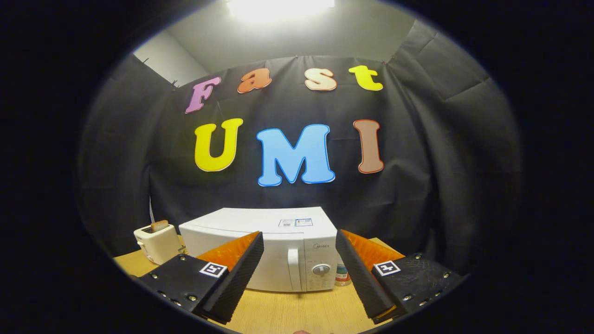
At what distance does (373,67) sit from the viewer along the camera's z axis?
692mm

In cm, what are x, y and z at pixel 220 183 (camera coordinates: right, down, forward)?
(-39.4, 6.1, 67.1)

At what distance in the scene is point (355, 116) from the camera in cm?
67.1

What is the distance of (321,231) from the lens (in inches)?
11.37

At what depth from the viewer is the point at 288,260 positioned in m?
0.252

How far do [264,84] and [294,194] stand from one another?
2.385 ft

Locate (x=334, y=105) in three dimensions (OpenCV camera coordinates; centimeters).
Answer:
(16.8, -38.8, 68.7)

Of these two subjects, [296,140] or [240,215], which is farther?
[296,140]

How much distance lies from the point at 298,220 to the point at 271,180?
0.332m

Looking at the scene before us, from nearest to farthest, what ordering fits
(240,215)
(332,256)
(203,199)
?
(332,256) < (240,215) < (203,199)

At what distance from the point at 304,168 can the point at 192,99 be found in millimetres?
962

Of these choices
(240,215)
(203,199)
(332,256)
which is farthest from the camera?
(203,199)

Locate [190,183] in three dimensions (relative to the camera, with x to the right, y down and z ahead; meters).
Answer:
(-0.594, 0.062, 0.664)

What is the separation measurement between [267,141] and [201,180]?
41.7 centimetres

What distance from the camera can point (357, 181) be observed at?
647 millimetres

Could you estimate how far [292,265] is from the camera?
0.251 meters

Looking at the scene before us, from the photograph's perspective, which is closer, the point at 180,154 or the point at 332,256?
the point at 332,256

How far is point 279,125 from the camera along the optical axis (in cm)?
69.3

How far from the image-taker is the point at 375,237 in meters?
0.605

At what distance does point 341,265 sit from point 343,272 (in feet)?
0.120

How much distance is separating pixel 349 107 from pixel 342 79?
24.7 centimetres

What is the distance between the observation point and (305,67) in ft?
2.388
